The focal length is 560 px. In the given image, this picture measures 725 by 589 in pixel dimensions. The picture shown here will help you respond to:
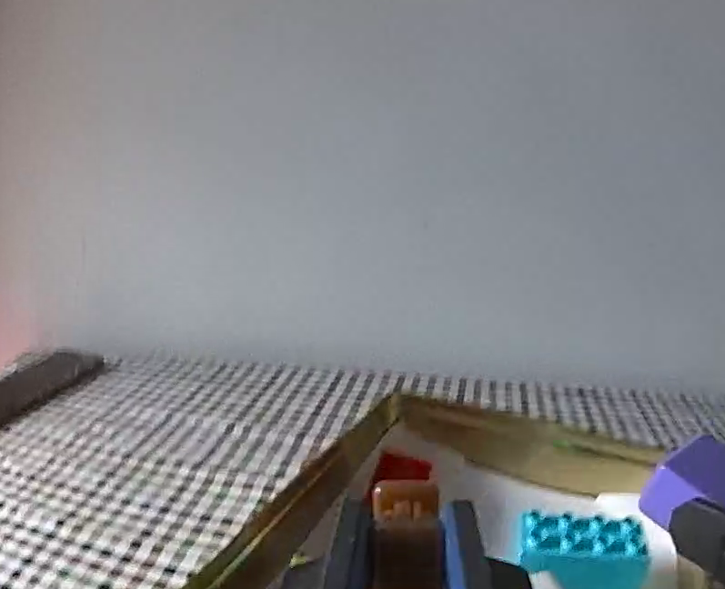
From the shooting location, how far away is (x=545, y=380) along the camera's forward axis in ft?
1.66

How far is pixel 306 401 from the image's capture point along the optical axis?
450 millimetres

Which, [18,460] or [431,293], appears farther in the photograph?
[431,293]

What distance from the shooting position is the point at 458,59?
44.9 centimetres

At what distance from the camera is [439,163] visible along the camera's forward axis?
1.557 feet

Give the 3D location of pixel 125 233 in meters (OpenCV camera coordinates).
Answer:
(-0.241, -0.068, 0.532)

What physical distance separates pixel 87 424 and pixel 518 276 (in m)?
0.39

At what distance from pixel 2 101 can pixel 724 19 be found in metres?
0.75

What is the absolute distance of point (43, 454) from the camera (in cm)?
34.8

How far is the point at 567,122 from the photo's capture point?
448mm

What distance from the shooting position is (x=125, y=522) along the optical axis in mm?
284

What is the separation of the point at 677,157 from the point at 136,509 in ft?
1.68

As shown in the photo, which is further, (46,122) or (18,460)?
(46,122)

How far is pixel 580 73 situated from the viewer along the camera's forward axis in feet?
1.43

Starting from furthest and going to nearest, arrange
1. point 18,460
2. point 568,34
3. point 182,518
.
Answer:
point 568,34, point 18,460, point 182,518

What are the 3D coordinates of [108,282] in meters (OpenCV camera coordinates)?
(-0.269, -0.020, 0.548)

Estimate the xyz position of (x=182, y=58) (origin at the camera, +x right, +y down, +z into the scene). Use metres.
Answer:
(-0.173, -0.229, 0.481)

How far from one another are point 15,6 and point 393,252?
523 mm

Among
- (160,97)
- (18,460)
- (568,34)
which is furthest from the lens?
(160,97)

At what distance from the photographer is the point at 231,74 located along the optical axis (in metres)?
0.48

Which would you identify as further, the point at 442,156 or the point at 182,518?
the point at 442,156

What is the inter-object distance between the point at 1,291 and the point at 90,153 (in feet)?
0.69

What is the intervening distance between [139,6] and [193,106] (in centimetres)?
13.0
